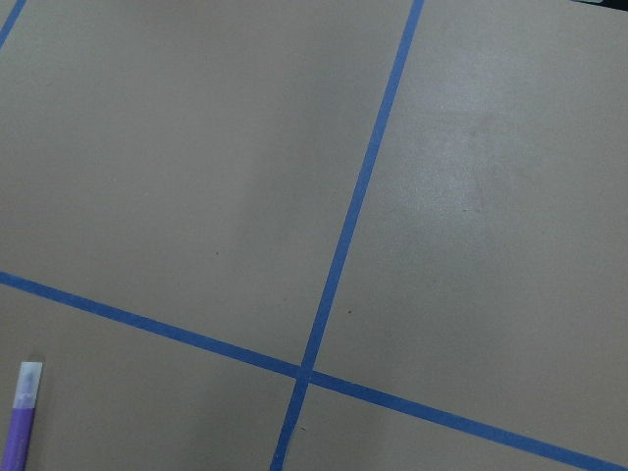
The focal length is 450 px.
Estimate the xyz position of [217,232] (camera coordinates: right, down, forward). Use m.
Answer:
(-0.084, -0.001, 0.394)

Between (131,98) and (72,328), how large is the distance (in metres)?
0.22

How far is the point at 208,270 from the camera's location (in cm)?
38.6

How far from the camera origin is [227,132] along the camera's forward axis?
0.42 meters

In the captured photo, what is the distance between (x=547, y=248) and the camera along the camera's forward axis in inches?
14.64

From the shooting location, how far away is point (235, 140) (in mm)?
416

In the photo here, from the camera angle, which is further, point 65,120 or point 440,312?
point 65,120

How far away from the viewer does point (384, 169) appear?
1.309ft

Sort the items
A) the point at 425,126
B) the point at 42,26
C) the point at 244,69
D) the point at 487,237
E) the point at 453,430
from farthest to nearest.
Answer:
1. the point at 42,26
2. the point at 244,69
3. the point at 425,126
4. the point at 487,237
5. the point at 453,430

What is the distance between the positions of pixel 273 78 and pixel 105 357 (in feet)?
0.94

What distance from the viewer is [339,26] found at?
0.44m

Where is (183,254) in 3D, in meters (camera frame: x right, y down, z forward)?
(-0.113, 0.018, 0.391)

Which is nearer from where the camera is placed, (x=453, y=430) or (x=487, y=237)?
(x=453, y=430)

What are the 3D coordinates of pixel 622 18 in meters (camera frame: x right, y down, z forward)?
(0.290, -0.203, 0.422)

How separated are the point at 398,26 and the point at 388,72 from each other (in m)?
0.05

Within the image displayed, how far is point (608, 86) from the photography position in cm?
40.5

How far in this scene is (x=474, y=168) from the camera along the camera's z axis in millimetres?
394

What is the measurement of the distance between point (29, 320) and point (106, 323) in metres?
0.07

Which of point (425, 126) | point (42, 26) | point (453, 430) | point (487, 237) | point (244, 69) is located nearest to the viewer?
point (453, 430)

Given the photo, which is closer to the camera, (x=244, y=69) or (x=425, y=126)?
(x=425, y=126)

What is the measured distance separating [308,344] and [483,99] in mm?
267

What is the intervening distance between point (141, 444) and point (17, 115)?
33.0cm

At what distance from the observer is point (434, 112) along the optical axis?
0.41m
